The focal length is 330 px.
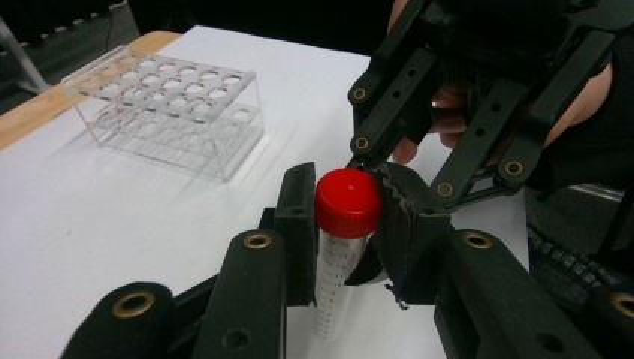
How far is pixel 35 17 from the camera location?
5.691ft

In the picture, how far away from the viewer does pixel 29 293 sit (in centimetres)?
23.0

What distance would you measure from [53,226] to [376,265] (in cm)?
28.6

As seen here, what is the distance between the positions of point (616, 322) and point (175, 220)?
279 mm

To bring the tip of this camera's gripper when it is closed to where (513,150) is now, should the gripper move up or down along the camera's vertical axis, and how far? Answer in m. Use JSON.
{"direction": "up", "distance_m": 0.017}

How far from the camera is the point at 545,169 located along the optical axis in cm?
19.9

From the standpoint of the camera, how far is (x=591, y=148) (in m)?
0.187

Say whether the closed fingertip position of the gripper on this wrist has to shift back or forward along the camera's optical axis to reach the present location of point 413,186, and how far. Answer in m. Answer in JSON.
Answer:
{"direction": "back", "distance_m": 0.029}

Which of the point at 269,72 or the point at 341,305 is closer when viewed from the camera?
the point at 341,305

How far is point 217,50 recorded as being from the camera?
48.4 centimetres

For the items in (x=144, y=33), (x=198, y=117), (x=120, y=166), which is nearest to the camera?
(x=198, y=117)

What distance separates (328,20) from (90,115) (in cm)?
62.8

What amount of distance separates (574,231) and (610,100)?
1.088m

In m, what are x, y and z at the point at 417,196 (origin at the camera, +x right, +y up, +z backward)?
(0.025, -0.004, -0.080)

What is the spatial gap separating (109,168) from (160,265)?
0.133 meters

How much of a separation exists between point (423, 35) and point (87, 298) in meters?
0.270

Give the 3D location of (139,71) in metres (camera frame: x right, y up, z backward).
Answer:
(-0.169, 0.104, -0.307)

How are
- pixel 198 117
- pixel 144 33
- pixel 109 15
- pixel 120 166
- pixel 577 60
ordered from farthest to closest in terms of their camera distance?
pixel 109 15
pixel 144 33
pixel 120 166
pixel 198 117
pixel 577 60

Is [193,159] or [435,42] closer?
[435,42]

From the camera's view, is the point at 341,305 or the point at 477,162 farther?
the point at 341,305

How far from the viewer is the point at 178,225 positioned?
272 mm

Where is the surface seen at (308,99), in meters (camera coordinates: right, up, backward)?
(-0.010, 0.098, -0.397)

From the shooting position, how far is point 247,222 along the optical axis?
0.274 meters

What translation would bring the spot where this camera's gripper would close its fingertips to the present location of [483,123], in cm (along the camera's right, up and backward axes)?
(5.0, 2.8, -0.1)

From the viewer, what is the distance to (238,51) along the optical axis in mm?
482

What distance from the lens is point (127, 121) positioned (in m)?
0.336

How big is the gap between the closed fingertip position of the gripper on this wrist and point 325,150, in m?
0.225
